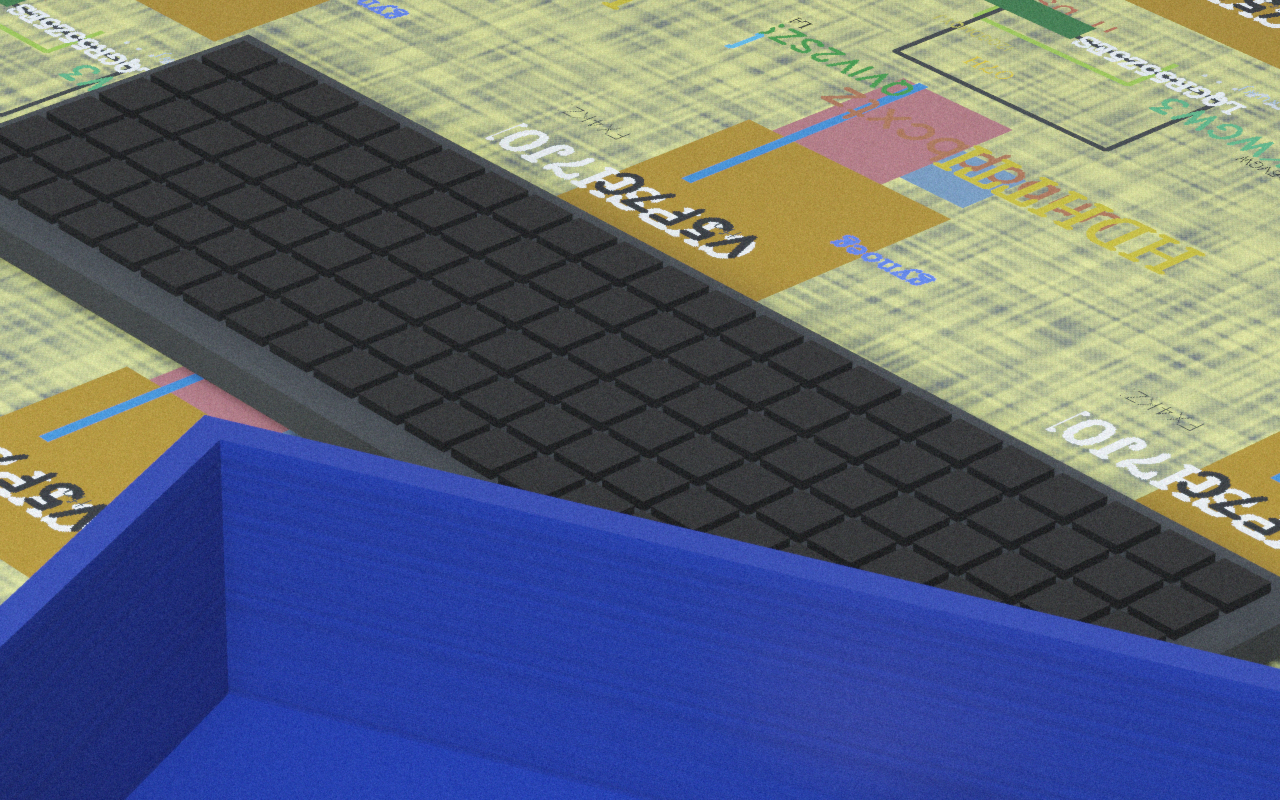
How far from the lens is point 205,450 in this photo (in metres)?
1.342

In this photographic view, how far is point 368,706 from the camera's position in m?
1.365

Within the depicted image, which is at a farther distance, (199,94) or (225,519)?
(199,94)

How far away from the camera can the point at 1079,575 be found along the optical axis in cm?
140.7

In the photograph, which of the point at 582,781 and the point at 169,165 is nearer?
the point at 582,781

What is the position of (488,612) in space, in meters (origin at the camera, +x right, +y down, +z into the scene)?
(-0.036, 0.051, 1.336)

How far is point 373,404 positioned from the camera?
4.865 feet

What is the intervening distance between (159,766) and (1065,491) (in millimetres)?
251

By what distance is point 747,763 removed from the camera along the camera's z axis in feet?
4.343

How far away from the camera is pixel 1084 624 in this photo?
1.276 m

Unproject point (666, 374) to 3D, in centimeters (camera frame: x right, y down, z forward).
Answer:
(0.7, -0.7, 149.7)

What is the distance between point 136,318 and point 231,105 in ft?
0.383

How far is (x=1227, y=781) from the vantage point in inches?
49.93

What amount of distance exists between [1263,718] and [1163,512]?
21.6cm

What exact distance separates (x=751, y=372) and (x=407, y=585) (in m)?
0.185

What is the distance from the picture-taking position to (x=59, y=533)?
1.455 m

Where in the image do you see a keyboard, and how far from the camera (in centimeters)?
(554, 349), 151.2 centimeters

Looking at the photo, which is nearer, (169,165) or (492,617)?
(492,617)
